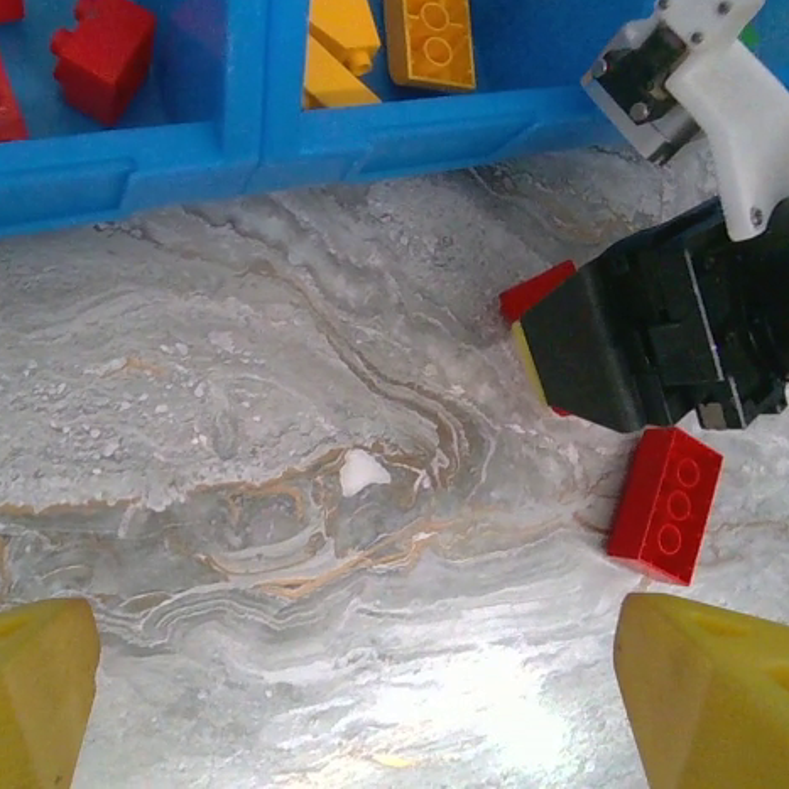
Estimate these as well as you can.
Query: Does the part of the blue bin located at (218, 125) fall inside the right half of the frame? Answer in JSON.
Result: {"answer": "no"}
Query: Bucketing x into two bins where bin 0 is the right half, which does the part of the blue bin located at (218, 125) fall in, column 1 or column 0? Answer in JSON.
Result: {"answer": "column 1"}
